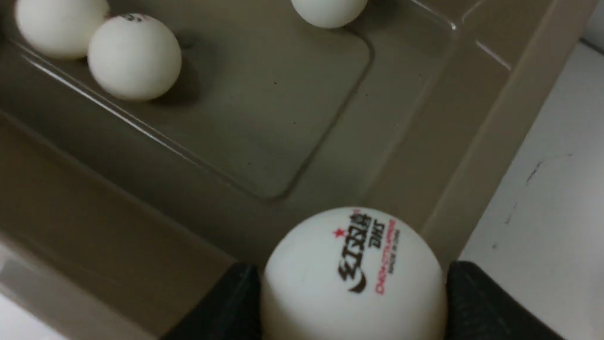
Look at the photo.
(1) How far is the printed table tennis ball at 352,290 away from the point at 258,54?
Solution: 19.9 centimeters.
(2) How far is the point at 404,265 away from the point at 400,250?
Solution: 0.3 centimeters.
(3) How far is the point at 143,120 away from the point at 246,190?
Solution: 6.3 centimeters.
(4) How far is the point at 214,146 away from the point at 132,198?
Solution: 4.5 centimeters.
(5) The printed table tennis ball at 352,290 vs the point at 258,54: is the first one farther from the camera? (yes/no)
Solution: No.
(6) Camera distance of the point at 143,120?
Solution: 27.2 centimeters.
